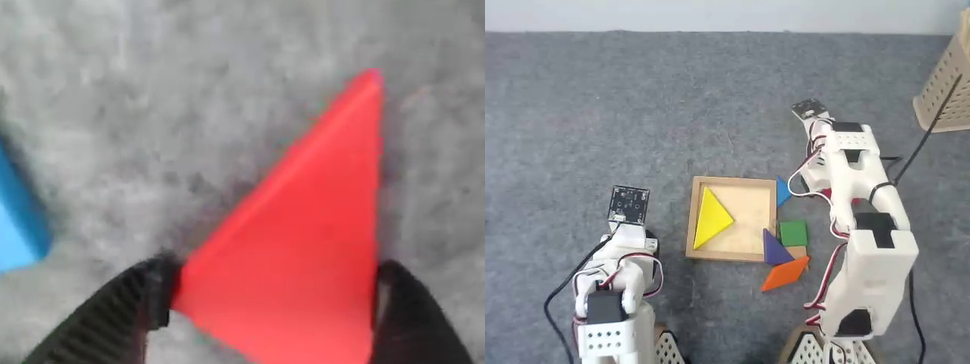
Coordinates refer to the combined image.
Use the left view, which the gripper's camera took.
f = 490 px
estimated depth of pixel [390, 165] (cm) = 10.6
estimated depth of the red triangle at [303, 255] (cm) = 10.7
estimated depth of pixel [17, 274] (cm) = 11.7
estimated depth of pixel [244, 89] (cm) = 9.9
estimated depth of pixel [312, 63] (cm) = 9.7
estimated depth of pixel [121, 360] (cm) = 8.8
